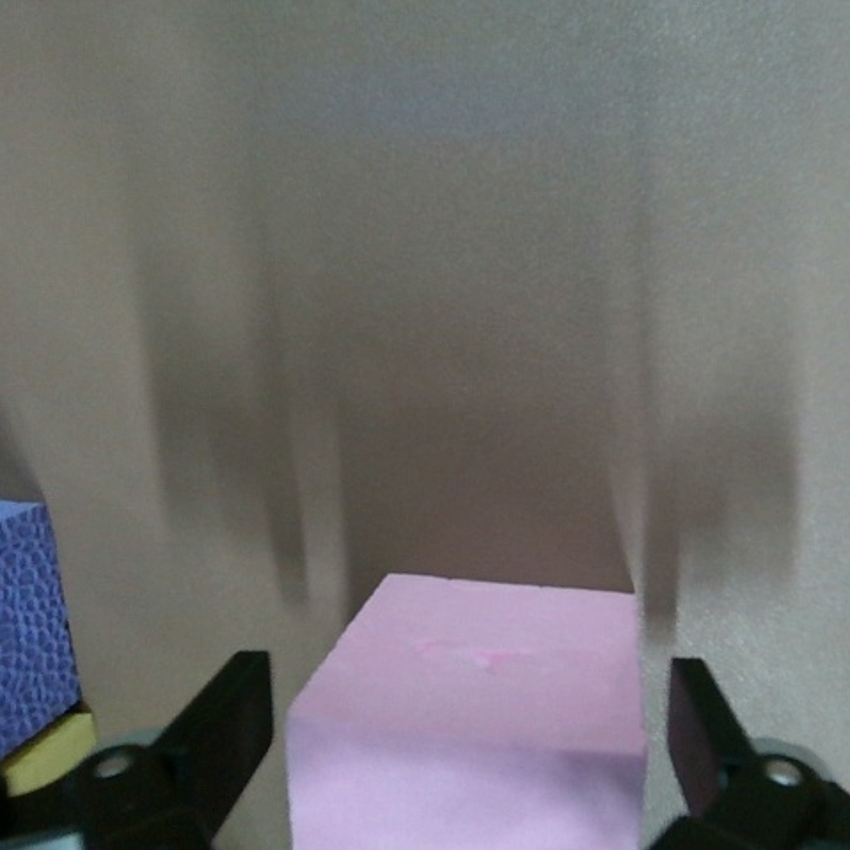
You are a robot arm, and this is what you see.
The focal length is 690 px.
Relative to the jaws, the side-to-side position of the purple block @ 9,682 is 4.6 inches left.
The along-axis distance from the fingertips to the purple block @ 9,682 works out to 0.3 inches.
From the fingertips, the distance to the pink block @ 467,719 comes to 2.3 inches.
